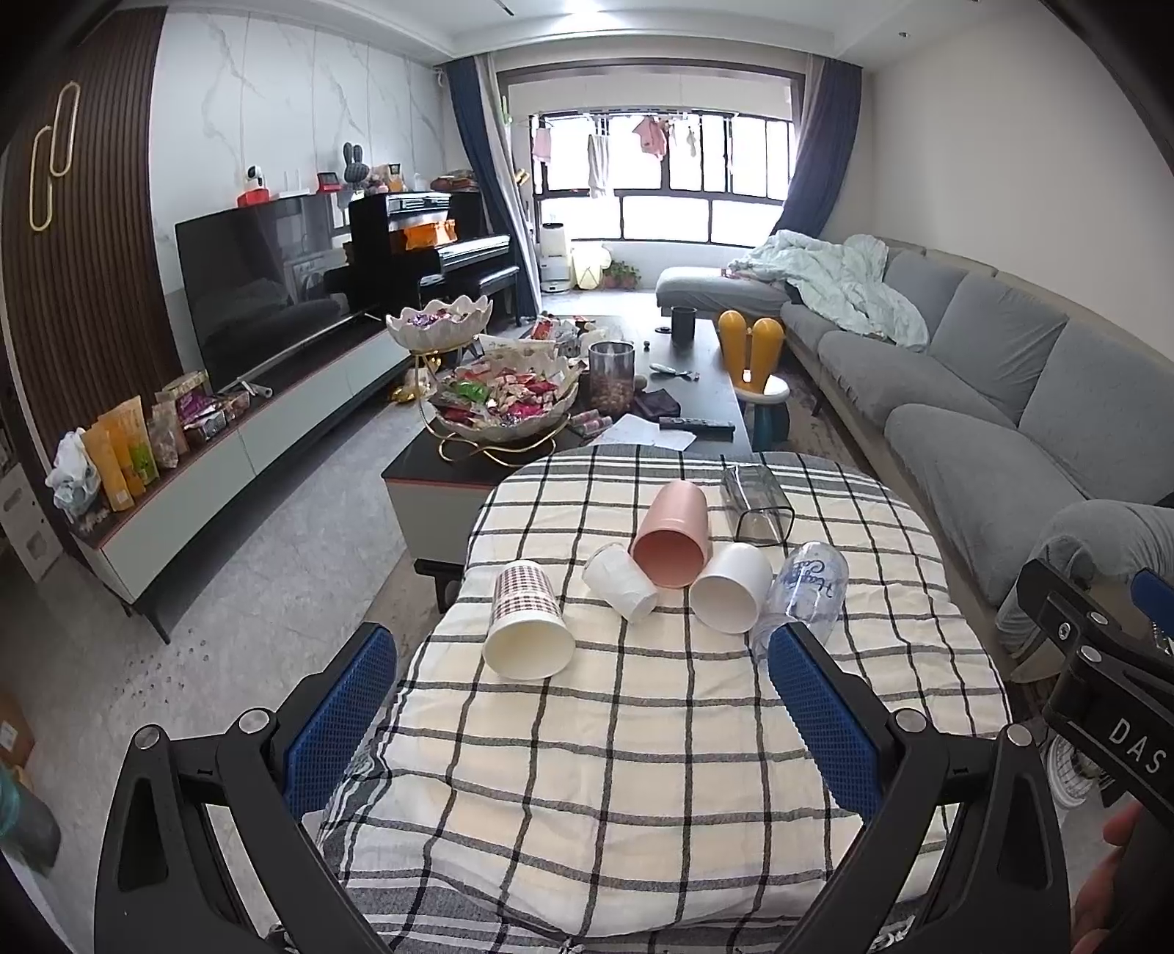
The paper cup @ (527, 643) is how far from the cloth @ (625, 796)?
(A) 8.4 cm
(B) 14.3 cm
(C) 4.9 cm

(B) 14.3 cm

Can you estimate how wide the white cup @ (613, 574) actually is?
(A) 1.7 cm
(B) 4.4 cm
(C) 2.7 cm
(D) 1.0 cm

(B) 4.4 cm

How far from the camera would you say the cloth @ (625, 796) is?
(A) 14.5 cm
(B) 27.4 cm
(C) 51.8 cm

(B) 27.4 cm

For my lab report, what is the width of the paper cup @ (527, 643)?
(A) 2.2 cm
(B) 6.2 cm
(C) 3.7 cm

(B) 6.2 cm

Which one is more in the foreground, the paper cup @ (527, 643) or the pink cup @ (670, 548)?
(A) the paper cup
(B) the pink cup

(A) the paper cup

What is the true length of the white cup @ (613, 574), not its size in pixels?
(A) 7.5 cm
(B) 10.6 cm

(A) 7.5 cm

